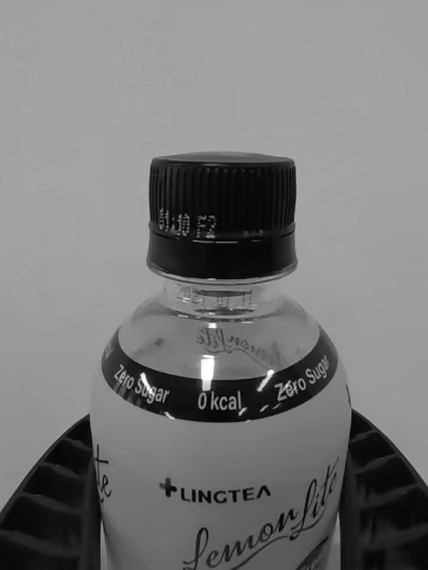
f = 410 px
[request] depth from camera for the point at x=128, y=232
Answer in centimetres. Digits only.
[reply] 23.2
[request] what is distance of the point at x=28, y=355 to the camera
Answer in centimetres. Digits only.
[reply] 25.4
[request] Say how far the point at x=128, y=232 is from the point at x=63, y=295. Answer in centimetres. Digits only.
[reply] 5.6
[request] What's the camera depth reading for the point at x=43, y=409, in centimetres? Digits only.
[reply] 26.0
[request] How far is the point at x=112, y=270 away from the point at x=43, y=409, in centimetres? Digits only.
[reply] 10.4
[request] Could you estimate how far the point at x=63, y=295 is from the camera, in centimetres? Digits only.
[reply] 24.4
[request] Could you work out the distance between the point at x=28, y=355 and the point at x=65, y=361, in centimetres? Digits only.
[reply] 2.4
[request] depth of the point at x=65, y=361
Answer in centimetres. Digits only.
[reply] 25.3
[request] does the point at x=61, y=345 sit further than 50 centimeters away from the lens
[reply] No.
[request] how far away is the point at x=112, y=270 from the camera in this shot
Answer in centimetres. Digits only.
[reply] 23.8
